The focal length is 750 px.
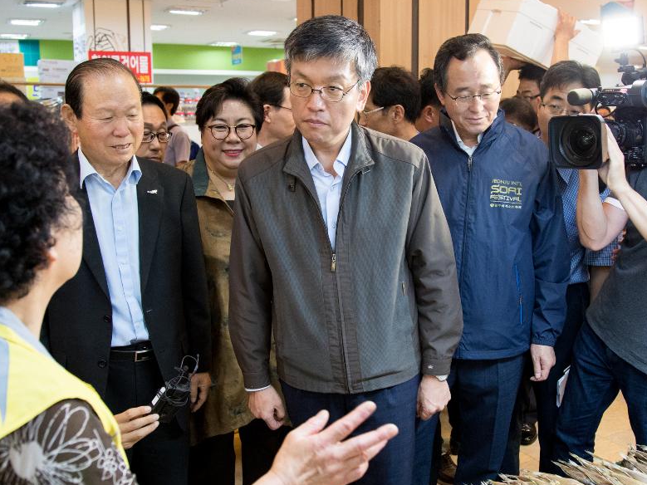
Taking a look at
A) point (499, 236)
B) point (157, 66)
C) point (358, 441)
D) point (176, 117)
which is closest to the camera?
point (358, 441)

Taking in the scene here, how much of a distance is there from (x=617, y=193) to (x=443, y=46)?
780 millimetres

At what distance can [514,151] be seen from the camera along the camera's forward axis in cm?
251

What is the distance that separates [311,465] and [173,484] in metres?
1.28

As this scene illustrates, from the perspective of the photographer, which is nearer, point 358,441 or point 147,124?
point 358,441

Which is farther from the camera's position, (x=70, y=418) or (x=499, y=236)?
(x=499, y=236)

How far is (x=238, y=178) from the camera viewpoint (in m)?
2.23

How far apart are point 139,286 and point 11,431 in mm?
1327

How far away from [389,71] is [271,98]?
1.81 feet

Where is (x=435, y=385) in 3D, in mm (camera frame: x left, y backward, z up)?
(-331, -2187, -423)

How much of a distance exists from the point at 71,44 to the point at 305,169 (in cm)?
1856

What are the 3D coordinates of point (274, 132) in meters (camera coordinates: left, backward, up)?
(0.20, -3.17, 0.46)

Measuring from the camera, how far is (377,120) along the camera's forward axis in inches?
130

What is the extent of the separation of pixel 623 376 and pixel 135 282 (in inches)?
60.3

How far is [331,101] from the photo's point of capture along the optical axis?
204cm

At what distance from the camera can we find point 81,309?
84.6 inches

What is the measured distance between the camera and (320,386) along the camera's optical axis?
207cm

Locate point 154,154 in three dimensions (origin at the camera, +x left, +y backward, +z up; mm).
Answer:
(848, -3871, 445)

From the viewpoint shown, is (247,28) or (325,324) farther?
(247,28)

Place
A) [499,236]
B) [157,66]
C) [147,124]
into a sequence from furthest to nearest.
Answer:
[157,66] > [147,124] > [499,236]

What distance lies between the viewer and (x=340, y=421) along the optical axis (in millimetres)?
1212

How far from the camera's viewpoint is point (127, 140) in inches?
87.9

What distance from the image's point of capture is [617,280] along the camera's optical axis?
7.68 feet
